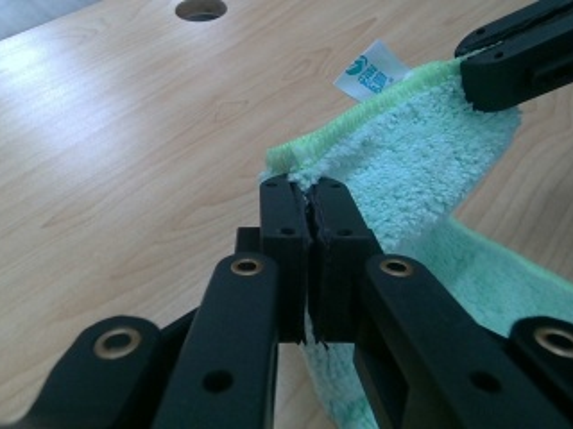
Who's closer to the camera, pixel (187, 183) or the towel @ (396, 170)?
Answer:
It's the towel @ (396, 170).
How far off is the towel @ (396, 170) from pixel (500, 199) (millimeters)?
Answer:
That's roughly 148 mm.
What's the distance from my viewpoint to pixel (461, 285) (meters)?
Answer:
Around 0.191 m.
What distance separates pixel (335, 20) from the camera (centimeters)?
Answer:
Approximately 35.9 cm.
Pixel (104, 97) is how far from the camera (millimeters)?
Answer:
That's 282 mm.
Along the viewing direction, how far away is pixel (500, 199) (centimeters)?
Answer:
Roughly 23.4 cm.
